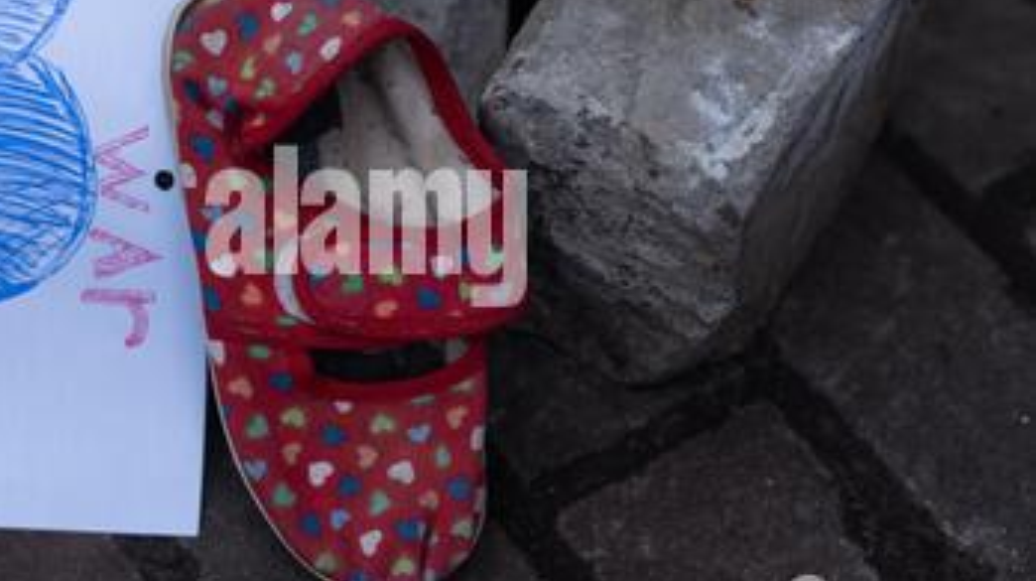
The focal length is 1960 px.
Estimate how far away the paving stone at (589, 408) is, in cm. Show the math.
Edge pixels: (490, 395), (689, 395)
Physical size ≈ 5.5 cm
Size in the image = 689 − 490 = 199 px
Distance from the camera = focal length × physical size / size in the image = 1960 × 5.5 / 199 = 54.2 cm
